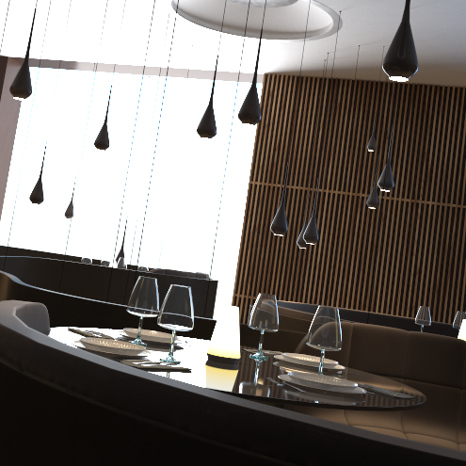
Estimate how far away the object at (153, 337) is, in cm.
393.7
